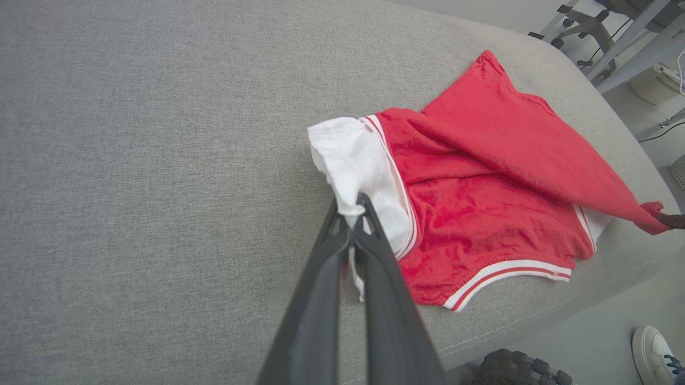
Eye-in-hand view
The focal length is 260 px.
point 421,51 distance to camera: 34 centimeters
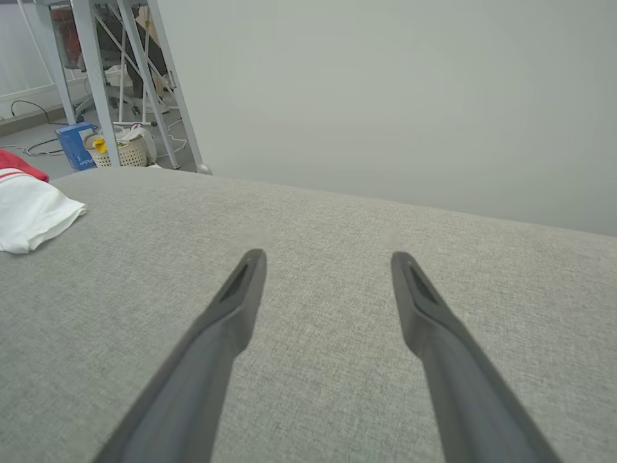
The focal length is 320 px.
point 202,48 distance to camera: 57 centimeters
